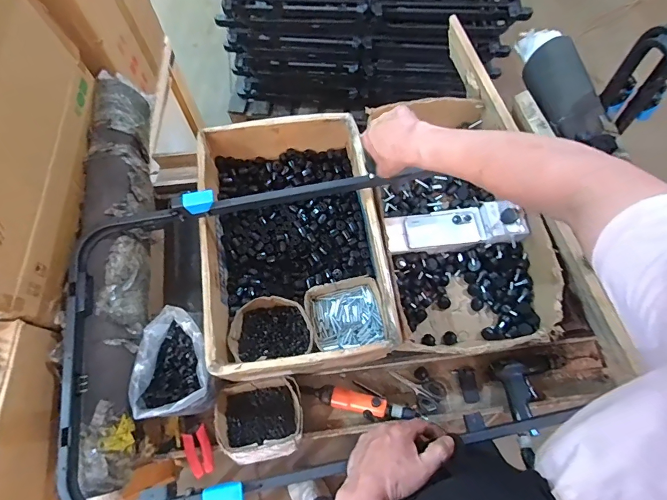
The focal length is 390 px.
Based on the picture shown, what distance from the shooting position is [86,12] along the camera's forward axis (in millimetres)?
808

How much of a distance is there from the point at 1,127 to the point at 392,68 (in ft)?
4.462

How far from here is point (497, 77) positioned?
1611 millimetres

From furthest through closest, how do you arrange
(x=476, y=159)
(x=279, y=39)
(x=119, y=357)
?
(x=279, y=39)
(x=119, y=357)
(x=476, y=159)

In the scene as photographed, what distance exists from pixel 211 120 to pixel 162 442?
5.895 ft

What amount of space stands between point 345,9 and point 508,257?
3.276 feet

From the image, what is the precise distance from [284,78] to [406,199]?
3.285 feet

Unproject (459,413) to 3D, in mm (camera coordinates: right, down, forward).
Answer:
(270, 349, 843)

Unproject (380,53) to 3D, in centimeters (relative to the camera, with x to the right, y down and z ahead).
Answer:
(18.8, -78.8, 158.0)

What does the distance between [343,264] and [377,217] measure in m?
0.143

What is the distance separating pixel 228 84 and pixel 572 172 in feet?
6.475

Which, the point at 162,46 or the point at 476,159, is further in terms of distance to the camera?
the point at 162,46

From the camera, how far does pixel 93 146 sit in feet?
2.754

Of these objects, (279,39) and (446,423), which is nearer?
(446,423)

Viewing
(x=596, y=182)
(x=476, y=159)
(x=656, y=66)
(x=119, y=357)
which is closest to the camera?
(x=596, y=182)

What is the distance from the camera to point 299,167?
3.094 ft

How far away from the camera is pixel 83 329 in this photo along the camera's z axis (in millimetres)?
674

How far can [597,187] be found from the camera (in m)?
0.383

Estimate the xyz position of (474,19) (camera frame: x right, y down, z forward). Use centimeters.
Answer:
(60.1, -98.4, 167.7)

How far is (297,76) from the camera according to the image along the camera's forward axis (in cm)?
166.4

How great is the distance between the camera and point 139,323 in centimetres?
73.2

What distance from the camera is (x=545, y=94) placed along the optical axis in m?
0.928
